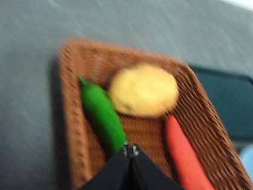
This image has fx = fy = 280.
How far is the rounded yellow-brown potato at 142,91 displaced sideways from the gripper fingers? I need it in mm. right 14 millimetres
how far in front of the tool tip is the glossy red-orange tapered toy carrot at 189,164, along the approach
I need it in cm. 14.9 centimetres
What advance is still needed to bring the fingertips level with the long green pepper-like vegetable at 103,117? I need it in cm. 16.0 centimetres
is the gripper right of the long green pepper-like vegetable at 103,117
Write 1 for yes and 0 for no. 1
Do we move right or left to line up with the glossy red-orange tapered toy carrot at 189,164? right
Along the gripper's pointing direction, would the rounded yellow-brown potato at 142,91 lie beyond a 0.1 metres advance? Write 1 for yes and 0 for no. 1
